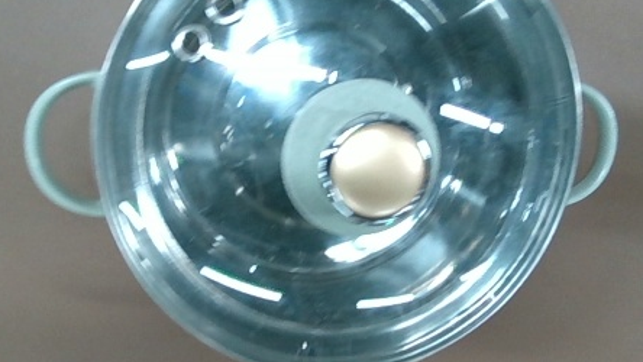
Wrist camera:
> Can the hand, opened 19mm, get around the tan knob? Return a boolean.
False
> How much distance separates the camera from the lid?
230mm
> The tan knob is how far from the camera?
221mm
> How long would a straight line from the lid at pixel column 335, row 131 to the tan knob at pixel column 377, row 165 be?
23mm
